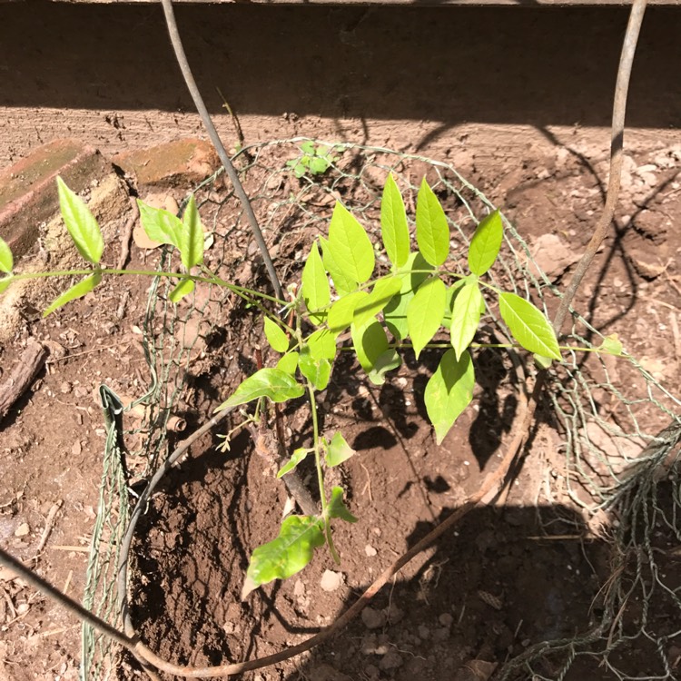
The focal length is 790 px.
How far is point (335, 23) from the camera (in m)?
0.73
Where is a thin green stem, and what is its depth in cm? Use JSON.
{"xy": [317, 446], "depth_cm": 56.7}
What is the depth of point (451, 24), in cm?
72.2
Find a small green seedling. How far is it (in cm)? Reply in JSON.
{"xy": [313, 159], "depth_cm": 81.7}
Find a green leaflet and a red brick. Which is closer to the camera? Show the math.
Green leaflet: at (449, 391), depth ~ 57.4 cm
Red brick: at (171, 162), depth ~ 84.7 cm
Compare the depths: 57.4 < 84.7
Answer: green leaflet
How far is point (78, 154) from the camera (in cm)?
84.8
